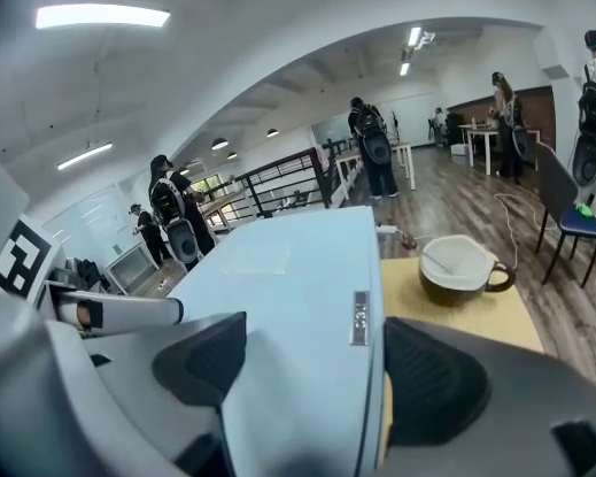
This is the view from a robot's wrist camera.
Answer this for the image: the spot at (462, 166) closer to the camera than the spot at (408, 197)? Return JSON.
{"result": false}
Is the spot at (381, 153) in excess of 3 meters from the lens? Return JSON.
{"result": false}
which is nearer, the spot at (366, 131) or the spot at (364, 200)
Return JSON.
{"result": "spot at (366, 131)"}
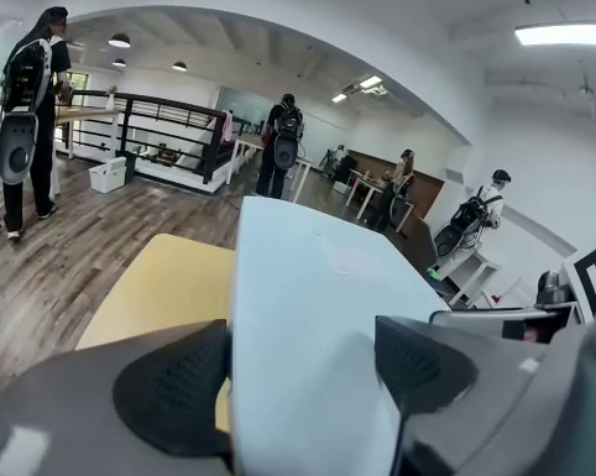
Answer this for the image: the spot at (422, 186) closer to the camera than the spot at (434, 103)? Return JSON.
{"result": false}
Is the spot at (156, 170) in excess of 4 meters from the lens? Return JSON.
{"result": false}
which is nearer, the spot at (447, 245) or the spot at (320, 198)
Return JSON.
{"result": "spot at (447, 245)"}
